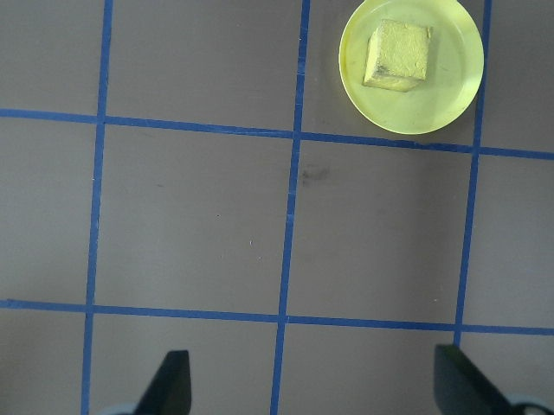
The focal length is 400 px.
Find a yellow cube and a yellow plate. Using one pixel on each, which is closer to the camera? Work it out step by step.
Yellow cube: pixel (399, 43), depth ≈ 44.6 cm
Yellow plate: pixel (421, 110), depth ≈ 51.3 cm
Compare the depths: 44.6 < 51.3
Closer to the camera: yellow cube
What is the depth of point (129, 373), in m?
0.512
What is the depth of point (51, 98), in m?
0.486
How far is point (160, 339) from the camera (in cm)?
51.1
